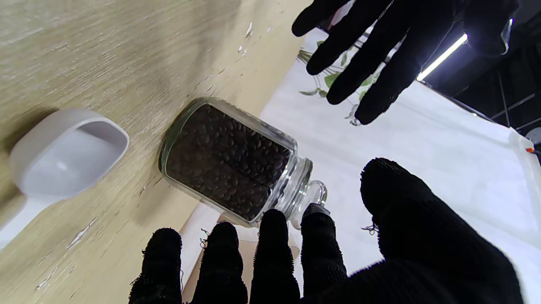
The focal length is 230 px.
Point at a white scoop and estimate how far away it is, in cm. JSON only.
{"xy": [64, 156], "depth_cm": 11.3}
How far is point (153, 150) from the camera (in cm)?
21.6
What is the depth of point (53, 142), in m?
0.091
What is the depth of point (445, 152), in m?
0.874
